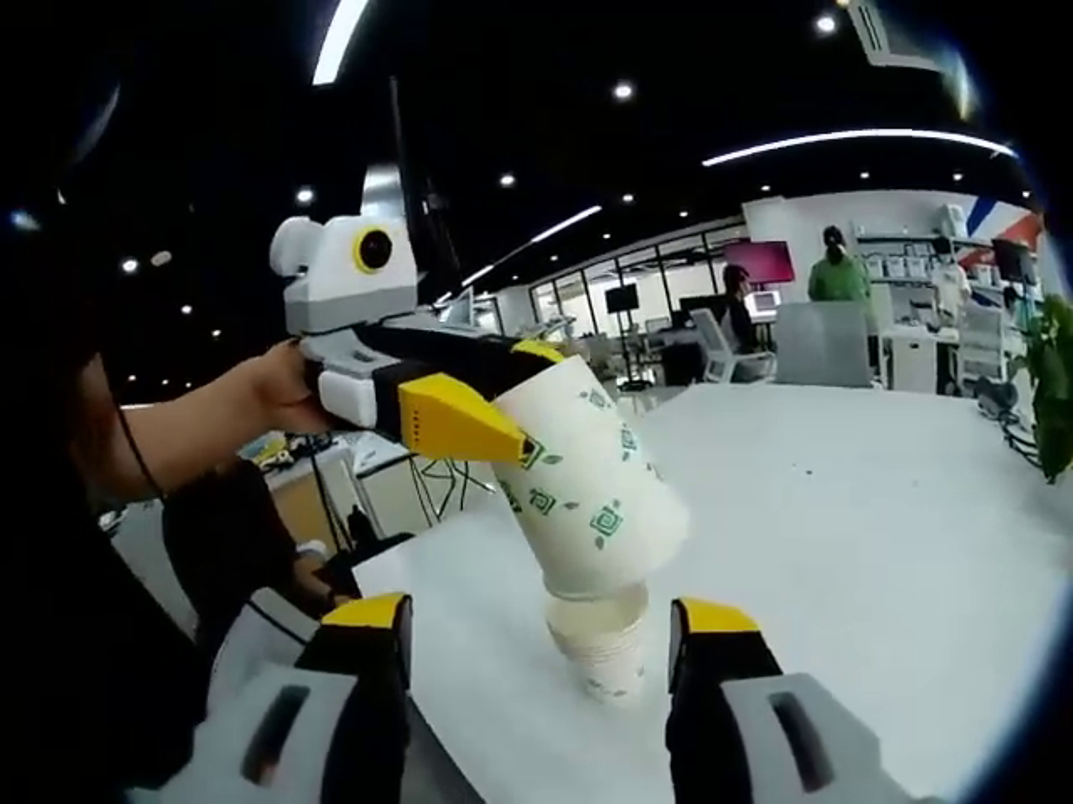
Compared to 8 cm, is the white paper cup at [601, 520] wider? Yes or no?
no

